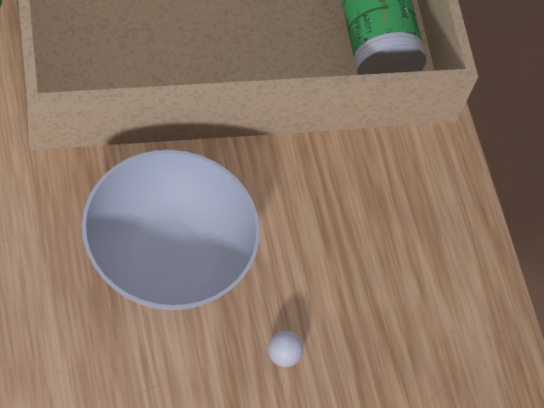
Taking depth into account, the bowl at (170, 229) and the ball at (286, 348) are 14.6 cm apart.
In camera coordinates, the bowl at (170, 229) has a depth of 112.4 cm.
The camera is separated from the ball at (286, 348) by 106.3 cm.
The estimated depth of pixel (257, 223) from the camera is 108.9 cm.
In camera coordinates, pixel (115, 189) has a depth of 110.5 cm.
Along the camera's viewing axis, pixel (115, 55) is 119.8 cm out.
From the lens, pixel (427, 31) is about 125.1 cm away.
